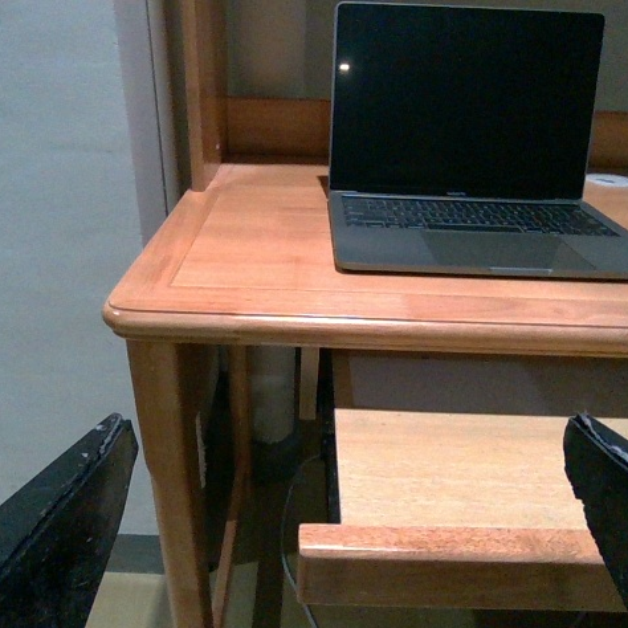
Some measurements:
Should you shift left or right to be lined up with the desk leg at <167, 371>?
Left.
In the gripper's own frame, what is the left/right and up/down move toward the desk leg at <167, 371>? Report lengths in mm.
114mm to the left and 166mm down.
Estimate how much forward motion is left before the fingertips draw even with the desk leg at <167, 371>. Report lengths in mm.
About 260mm.
